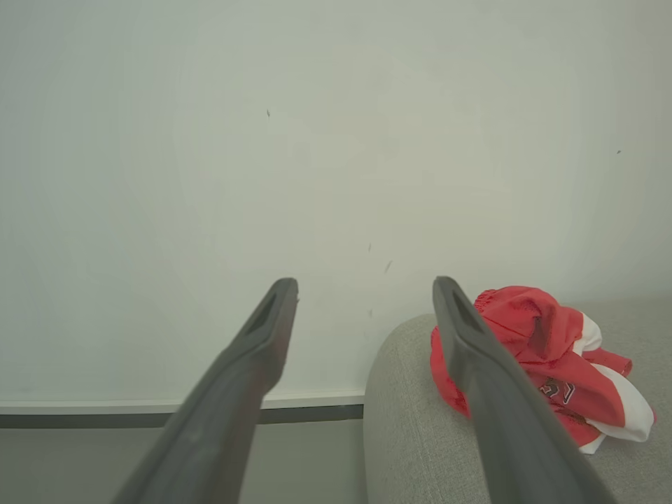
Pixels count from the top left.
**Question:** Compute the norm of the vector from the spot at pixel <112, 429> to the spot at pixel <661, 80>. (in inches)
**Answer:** ~45.9 in

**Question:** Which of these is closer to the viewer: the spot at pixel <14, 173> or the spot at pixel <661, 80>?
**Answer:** The spot at pixel <661, 80>

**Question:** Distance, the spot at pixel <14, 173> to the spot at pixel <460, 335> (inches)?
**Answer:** ~28.3 in

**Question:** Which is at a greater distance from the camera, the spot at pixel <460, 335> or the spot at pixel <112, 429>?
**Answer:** The spot at pixel <112, 429>

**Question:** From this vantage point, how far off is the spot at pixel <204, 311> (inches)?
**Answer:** ~24.6 in

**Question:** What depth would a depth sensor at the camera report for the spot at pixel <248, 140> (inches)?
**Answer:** ~20.9 in

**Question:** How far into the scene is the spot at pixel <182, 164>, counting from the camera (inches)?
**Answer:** ~21.5 in

